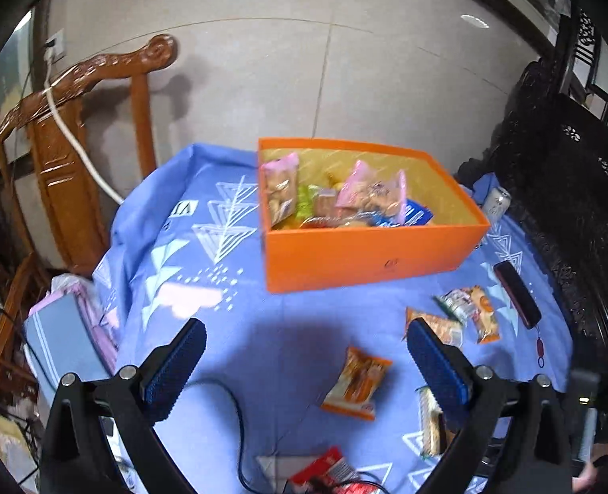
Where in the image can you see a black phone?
(517, 295)

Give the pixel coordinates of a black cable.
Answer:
[241, 425]

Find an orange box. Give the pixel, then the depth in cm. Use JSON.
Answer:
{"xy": [369, 253], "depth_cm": 28.3}

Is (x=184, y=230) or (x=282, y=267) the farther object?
(x=184, y=230)

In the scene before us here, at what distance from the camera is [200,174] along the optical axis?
47.3 cm

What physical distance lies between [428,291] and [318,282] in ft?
0.597

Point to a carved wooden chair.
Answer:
(70, 157)

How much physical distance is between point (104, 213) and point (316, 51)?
0.750m

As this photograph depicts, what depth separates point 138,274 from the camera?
379mm

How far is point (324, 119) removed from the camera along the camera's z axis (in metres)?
0.485

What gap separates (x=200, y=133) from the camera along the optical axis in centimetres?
47.5

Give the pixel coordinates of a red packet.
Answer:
(329,477)

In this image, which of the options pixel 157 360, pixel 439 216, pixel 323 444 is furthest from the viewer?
pixel 439 216

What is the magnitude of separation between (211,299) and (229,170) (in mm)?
305

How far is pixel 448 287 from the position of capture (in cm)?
35.5

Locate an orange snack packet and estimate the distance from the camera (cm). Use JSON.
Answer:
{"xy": [355, 383], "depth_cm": 23.7}

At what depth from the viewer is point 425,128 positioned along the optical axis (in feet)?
1.638

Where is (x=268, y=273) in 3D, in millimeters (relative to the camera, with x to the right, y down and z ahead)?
(-41, 31, 278)

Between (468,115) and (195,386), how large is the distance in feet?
2.528

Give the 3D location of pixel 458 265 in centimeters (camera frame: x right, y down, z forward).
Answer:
(27.2, 3.1, 37.0)

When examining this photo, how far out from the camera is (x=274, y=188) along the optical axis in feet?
1.049

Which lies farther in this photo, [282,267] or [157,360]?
[282,267]

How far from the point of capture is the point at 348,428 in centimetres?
21.1
